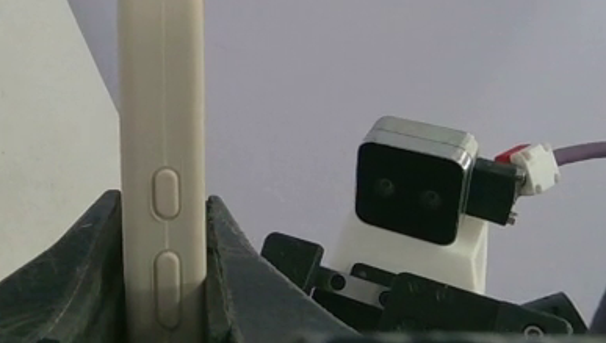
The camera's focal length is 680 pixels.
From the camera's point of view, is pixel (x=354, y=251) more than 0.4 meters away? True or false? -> False
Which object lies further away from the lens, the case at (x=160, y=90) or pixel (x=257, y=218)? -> Pixel (x=257, y=218) lies farther out.
